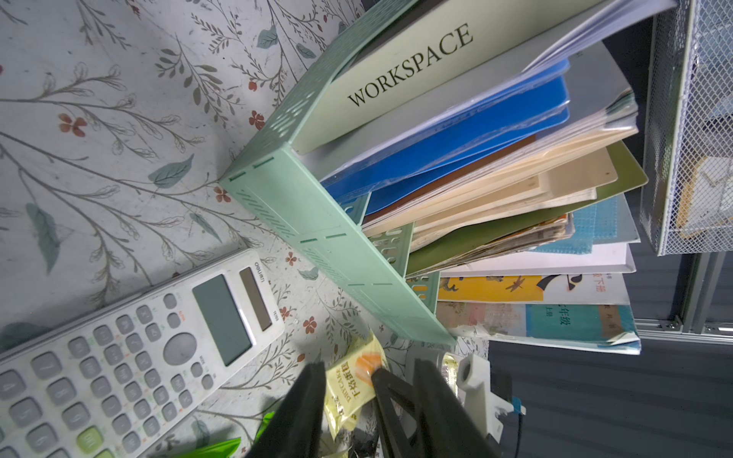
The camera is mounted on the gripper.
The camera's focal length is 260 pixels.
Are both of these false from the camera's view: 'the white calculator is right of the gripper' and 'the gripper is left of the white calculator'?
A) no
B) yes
B)
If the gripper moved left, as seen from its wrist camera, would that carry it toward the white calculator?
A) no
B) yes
B)
